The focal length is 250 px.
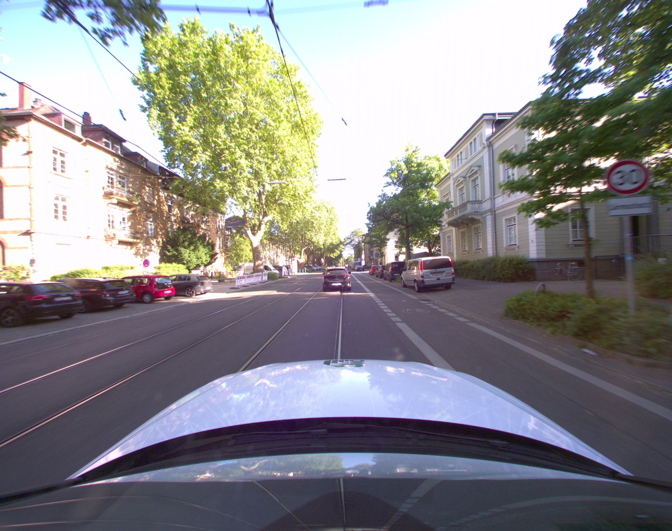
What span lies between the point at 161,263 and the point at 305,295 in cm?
2716

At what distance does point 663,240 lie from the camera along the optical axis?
13959 mm

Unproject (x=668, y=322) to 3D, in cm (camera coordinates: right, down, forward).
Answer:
(520, 92, 399)

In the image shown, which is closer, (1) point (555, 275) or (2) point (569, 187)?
(2) point (569, 187)

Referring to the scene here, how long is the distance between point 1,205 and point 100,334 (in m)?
23.3

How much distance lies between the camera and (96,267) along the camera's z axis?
774 inches

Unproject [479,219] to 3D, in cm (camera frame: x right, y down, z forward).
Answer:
(1070, -342, 1942)

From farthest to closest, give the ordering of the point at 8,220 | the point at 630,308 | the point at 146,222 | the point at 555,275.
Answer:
the point at 146,222 → the point at 8,220 → the point at 555,275 → the point at 630,308

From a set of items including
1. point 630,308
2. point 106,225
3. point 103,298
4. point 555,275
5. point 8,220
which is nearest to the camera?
point 630,308

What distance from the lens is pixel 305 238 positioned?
69.9 m

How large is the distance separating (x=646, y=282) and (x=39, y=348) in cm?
1585

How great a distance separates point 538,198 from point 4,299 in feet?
52.8

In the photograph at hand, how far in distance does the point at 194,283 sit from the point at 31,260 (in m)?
9.89

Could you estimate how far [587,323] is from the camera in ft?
15.2

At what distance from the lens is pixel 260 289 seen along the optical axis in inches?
724

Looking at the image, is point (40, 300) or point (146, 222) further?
point (146, 222)

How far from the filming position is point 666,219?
1398 centimetres

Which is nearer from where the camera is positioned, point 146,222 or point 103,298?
point 103,298

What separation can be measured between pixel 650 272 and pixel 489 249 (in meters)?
11.1

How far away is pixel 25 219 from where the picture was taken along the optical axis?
1847 centimetres

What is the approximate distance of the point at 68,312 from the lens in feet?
29.8

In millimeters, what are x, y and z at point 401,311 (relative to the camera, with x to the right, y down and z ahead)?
(2002, 1530, 8224)

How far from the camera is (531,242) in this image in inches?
568
